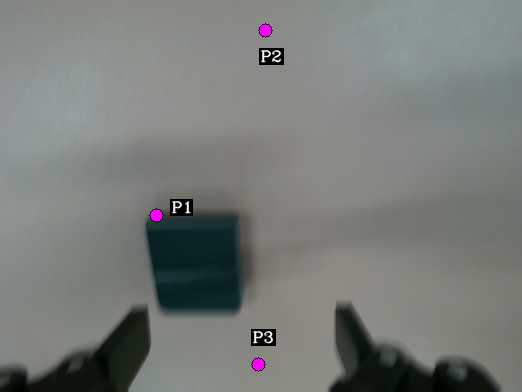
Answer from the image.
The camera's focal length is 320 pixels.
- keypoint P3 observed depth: 29 cm
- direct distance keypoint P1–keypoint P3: 17 cm
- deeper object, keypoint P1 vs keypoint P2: Keypoint P1
